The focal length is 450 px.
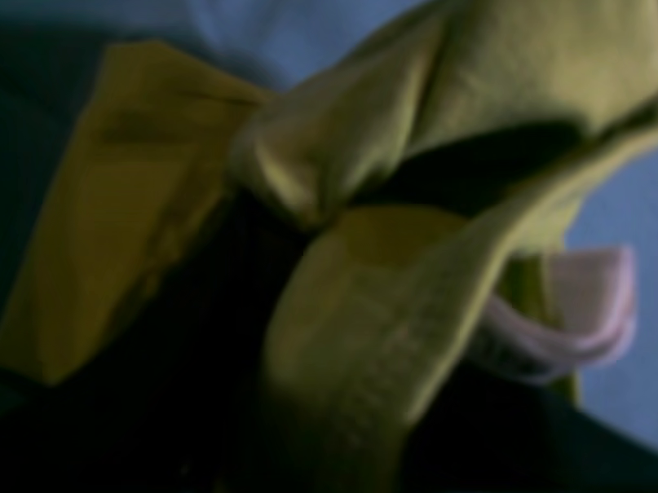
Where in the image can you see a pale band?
[564, 318]

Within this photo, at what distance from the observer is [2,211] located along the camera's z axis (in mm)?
188

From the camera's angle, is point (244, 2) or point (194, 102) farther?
point (244, 2)

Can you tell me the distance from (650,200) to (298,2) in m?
0.216

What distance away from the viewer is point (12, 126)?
19.0 centimetres

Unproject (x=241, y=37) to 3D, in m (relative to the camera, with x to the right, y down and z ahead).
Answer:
(-0.043, -0.101, 0.212)

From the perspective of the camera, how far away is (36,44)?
19.4cm

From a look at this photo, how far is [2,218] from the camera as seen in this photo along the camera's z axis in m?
0.188

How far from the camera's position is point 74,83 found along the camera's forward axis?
0.196m

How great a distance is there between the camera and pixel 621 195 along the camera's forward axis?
9.80 inches

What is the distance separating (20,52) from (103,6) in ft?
0.140

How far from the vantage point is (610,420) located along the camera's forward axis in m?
0.242

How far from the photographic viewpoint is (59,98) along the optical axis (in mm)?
195

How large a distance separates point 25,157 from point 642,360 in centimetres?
32.2

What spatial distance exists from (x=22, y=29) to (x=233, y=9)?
0.097 meters

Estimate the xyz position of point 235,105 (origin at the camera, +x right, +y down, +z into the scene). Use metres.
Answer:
(-0.039, -0.058, 0.182)
